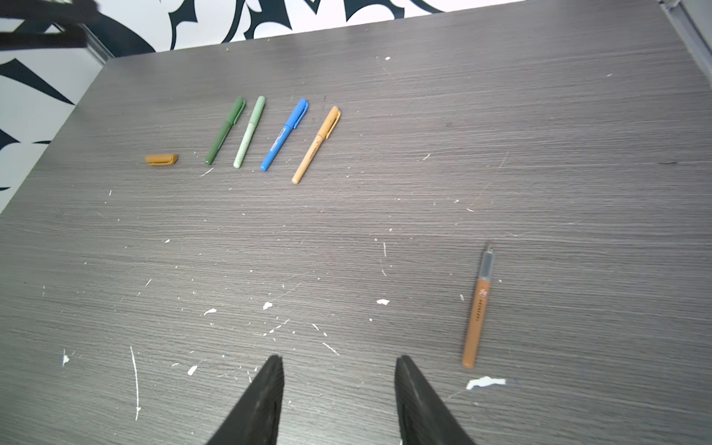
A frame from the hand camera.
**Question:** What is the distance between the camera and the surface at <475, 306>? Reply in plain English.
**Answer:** By my estimate, the surface at <475, 306> is 0.247 meters from the camera.

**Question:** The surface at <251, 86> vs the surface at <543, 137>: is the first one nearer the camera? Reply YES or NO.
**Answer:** NO.

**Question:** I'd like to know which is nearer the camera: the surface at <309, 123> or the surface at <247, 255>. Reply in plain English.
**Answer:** Comparing how far the surface at <309, 123> and the surface at <247, 255> are from the camera, the nearer is the surface at <247, 255>.

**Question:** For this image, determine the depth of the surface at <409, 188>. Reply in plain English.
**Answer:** The camera's distance to the surface at <409, 188> comes out to 0.325 meters.

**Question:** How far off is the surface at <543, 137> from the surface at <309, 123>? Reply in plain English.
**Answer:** As the crow flies, the surface at <309, 123> to the surface at <543, 137> is 0.326 meters.

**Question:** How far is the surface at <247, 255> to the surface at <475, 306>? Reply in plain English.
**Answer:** The surface at <247, 255> and the surface at <475, 306> are 0.274 meters apart.

